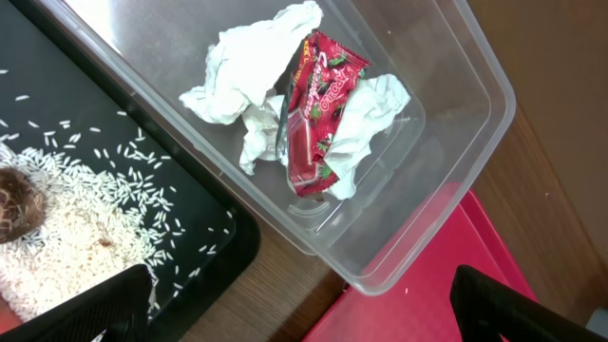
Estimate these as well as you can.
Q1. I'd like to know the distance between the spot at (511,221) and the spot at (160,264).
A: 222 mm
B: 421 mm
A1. B

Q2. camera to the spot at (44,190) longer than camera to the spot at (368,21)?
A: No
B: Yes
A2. A

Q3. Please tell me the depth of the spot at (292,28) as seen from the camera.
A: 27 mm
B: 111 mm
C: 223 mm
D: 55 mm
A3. C

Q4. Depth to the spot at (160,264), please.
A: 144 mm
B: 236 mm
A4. B

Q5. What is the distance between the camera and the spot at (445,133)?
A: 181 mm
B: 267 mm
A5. B

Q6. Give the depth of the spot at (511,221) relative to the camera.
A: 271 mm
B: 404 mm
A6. B

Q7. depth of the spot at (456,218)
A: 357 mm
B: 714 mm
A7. A

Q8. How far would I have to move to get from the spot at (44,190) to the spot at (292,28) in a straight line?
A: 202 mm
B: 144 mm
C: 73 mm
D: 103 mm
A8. A

